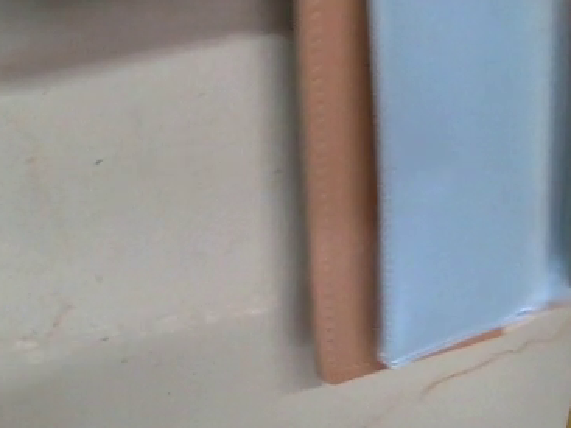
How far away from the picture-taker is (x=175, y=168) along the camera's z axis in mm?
144

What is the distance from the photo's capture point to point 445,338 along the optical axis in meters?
0.168

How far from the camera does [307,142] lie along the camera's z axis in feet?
0.490

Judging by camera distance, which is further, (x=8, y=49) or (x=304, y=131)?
(x=304, y=131)

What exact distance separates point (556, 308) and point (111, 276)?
0.430ft

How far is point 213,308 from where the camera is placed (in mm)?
156

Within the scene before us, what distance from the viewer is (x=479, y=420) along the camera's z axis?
0.642ft

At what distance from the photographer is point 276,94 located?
0.484 feet

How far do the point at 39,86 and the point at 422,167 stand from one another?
0.308ft

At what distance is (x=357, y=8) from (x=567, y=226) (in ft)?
0.287

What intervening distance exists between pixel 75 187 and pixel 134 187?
0.013 metres

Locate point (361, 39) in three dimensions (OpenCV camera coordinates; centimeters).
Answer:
(1.8, -4.2, 14.7)

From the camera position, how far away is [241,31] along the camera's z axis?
141 mm

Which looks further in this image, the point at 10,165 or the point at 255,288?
the point at 255,288

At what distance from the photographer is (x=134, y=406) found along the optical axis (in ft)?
0.509

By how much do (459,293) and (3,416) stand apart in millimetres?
119

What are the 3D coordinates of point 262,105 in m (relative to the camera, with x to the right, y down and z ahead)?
(-0.006, -0.026, 0.147)

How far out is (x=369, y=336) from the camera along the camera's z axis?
16.7 centimetres

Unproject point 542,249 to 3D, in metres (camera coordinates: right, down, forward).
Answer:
(0.072, 0.010, 0.176)

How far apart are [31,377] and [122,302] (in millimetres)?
27
